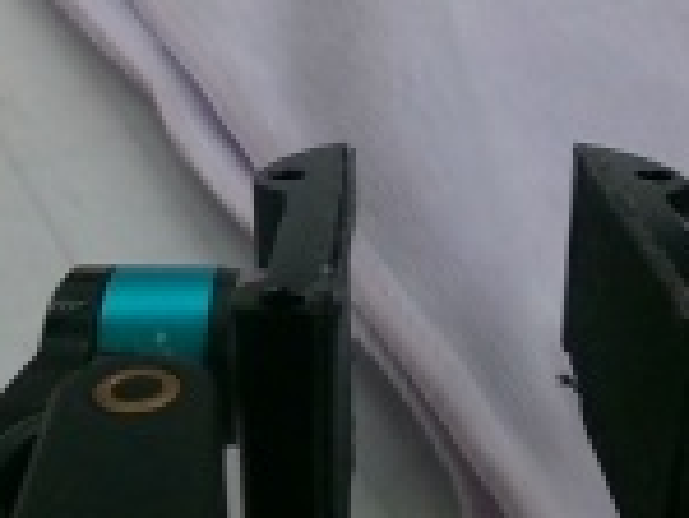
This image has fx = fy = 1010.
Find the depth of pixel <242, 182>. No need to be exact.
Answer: About 16 centimeters.
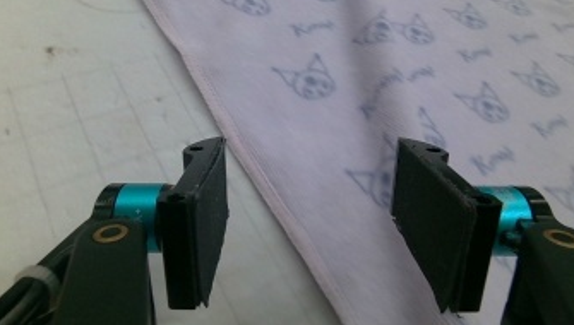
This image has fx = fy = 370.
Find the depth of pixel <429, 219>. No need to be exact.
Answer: About 9 centimeters.
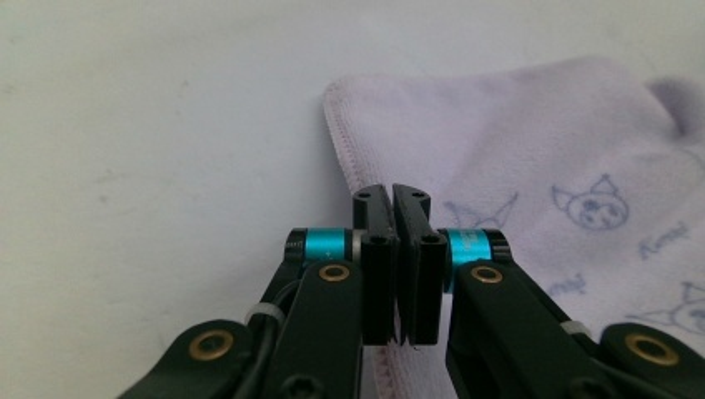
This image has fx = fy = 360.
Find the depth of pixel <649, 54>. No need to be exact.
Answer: About 21 centimeters.
